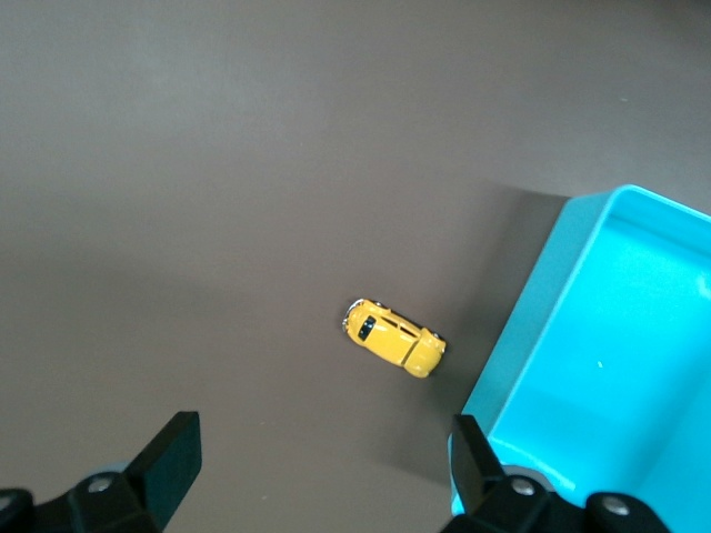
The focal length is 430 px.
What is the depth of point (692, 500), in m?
0.399
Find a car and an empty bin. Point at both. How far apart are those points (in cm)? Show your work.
Car: at (394, 337), depth: about 42.2 cm
Empty bin: at (622, 366), depth: about 44.6 cm
Difference across the image: about 24.3 cm
Depth difference = 44.6 - 42.2 = 2.4 cm
Distance = sqrt(difference across the image^2 + depth difference^2) = sqrt(24.3^2 + 2.4^2) = 24.4 cm
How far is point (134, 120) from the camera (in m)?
0.427
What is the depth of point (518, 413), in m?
0.461
